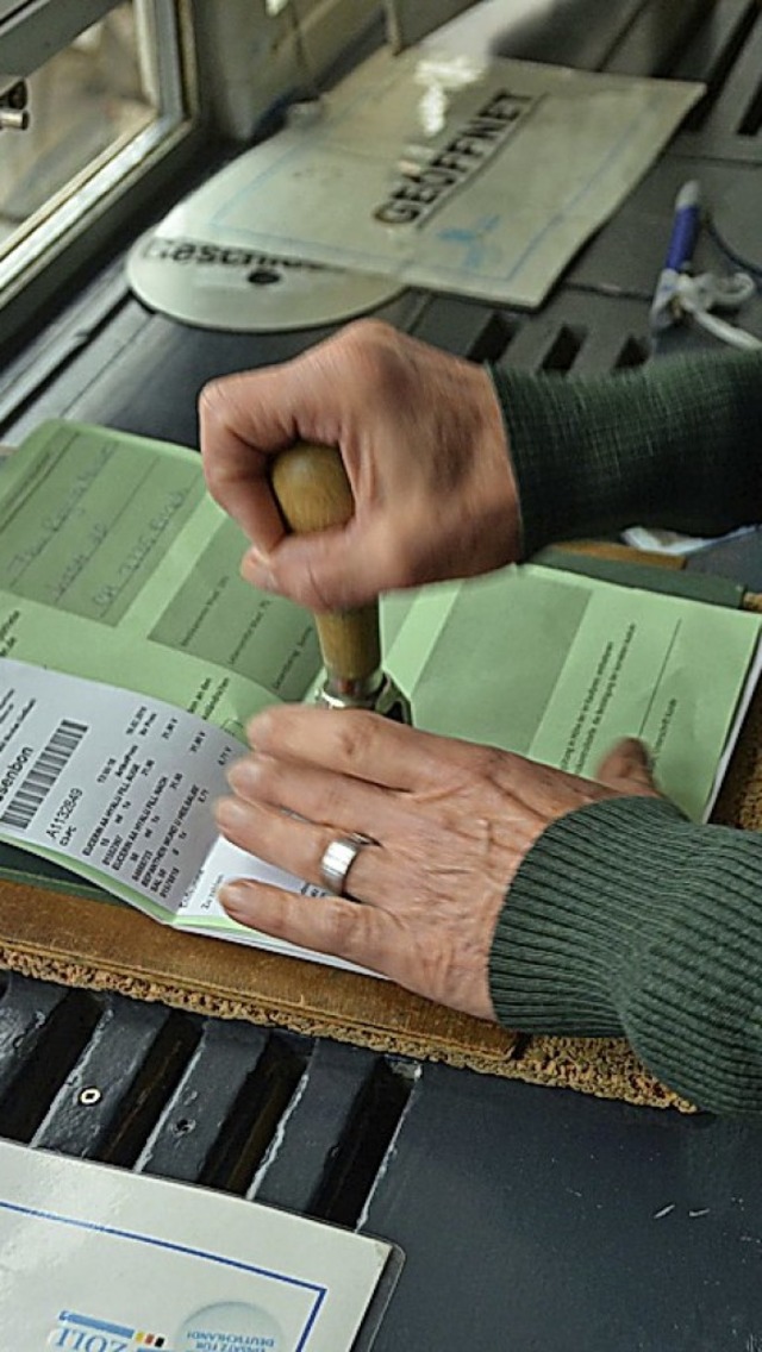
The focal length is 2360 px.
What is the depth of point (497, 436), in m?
0.94
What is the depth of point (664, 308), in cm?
123.4
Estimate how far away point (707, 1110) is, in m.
0.84
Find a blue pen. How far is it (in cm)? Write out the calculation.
Pixel: (676, 255)
Edges: (660, 327), (694, 180)
Size in pixels = √((694 − 660)² + (327 − 180)²) = 151 px
Physical size ≈ 8.2 cm
Distance from the camera = focal length × physical size / size in pixels = 2360 × 8.2 / 151 = 128.2 cm
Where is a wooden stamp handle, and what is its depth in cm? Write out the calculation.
Pixel: (319, 509)
Edges: (300, 443), (360, 683)
Size in pixels = √((360 − 300)² + (683 − 443)²) = 247 px
Physical size ≈ 9.3 cm
Distance from the camera = focal length × physical size / size in pixels = 2360 × 9.3 / 247 = 88.9 cm
